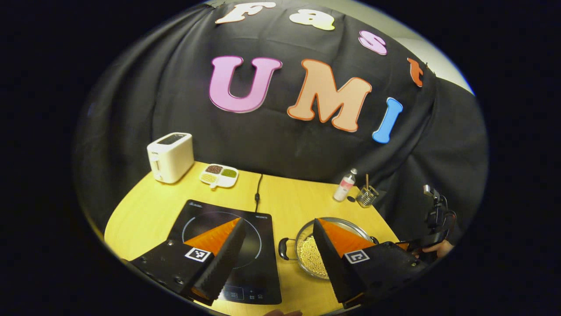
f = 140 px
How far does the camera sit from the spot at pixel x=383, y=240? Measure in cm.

36.4

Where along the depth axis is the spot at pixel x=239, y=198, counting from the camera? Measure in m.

0.481

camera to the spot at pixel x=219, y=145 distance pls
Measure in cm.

59.0

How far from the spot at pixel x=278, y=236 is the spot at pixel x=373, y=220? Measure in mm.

453

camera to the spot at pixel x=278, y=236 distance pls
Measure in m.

0.364

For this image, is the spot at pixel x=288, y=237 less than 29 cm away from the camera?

Nope

